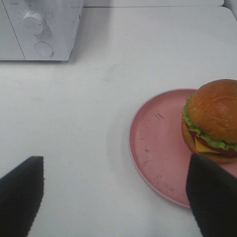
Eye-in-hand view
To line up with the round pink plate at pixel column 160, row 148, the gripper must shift right.
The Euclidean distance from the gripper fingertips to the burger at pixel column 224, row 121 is 239mm.
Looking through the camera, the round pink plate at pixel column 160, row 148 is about 395mm away.
